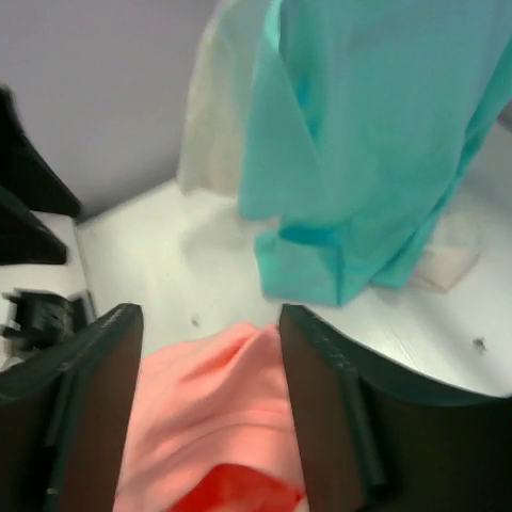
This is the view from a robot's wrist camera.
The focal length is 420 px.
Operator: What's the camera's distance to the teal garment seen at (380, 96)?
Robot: Approx. 374 mm.
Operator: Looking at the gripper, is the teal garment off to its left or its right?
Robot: Right.
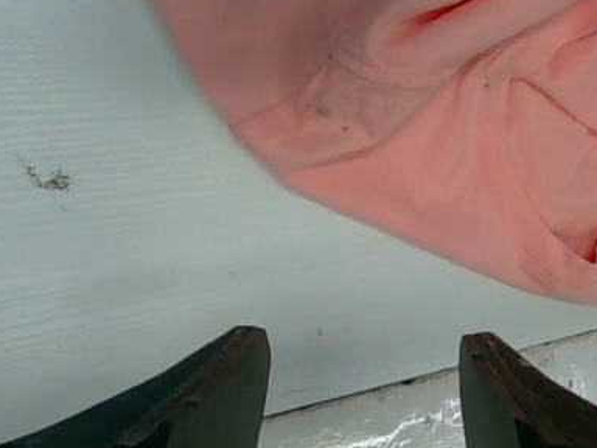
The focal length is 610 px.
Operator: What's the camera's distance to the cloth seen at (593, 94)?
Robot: Approx. 332 mm.
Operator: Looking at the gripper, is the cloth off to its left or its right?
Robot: Right.
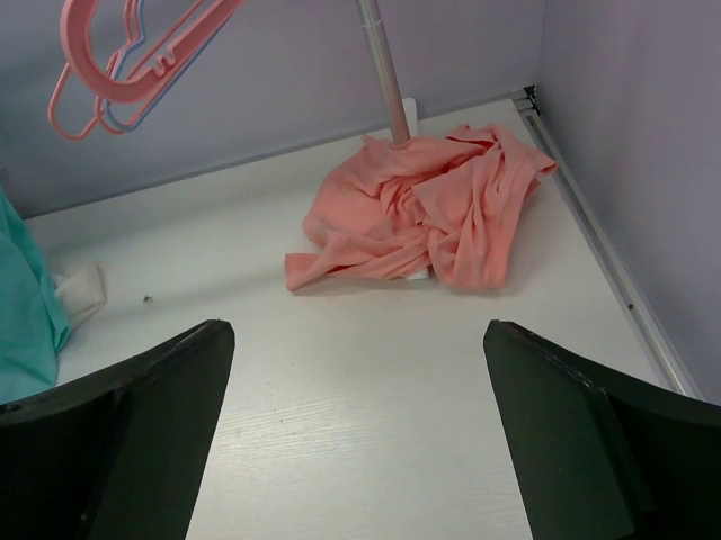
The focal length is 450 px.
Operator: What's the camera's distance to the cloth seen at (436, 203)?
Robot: Approx. 543 mm.
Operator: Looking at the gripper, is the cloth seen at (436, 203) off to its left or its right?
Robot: Right.
